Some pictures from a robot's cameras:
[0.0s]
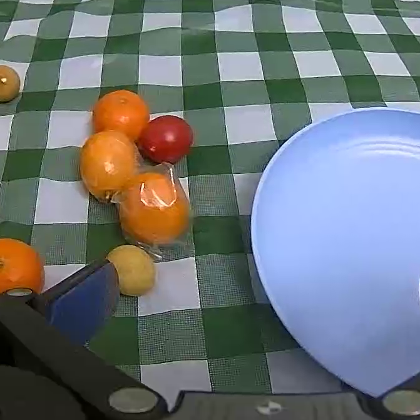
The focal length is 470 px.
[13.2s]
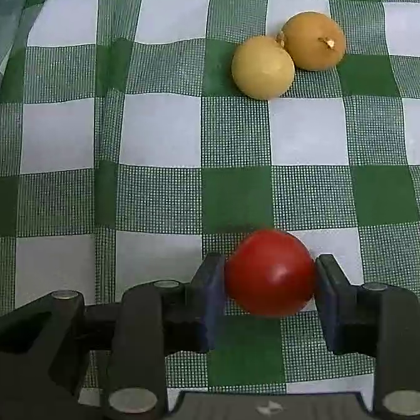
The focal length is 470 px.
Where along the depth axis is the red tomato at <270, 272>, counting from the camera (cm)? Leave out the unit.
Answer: 13.9
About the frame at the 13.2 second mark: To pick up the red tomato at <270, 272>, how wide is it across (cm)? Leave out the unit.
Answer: 2.8
